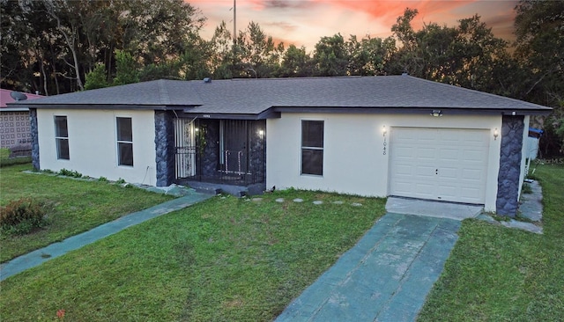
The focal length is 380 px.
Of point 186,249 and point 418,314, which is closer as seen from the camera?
point 418,314

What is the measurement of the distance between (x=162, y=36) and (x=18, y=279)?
3030cm

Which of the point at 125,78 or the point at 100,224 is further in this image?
the point at 125,78

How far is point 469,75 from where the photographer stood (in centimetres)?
2467

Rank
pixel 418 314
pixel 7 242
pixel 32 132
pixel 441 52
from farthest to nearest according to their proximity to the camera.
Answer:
pixel 441 52, pixel 32 132, pixel 7 242, pixel 418 314

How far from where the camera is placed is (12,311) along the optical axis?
466 centimetres

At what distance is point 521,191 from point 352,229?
640 centimetres

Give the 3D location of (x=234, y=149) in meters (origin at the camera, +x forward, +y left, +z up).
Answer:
(12.27, 1.53, 0.38)

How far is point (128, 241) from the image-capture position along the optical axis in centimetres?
687

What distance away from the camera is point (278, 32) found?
96.0 ft

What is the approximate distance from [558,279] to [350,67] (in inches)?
916

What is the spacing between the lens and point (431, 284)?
5.10 metres

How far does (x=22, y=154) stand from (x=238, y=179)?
12302 millimetres

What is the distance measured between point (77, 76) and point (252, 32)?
1467cm

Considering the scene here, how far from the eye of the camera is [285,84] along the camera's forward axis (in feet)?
43.8

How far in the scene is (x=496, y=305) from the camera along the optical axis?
15.0 ft

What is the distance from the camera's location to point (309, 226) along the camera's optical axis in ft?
25.0

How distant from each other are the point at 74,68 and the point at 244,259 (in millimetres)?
33221

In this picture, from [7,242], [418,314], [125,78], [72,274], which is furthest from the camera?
[125,78]

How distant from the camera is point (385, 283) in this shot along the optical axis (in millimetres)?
5137

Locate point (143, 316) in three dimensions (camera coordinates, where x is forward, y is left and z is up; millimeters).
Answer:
(4426, 1620, -1816)

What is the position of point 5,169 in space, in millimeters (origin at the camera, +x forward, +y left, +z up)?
(15141, 11033, -334)

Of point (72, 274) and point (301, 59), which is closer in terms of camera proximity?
point (72, 274)
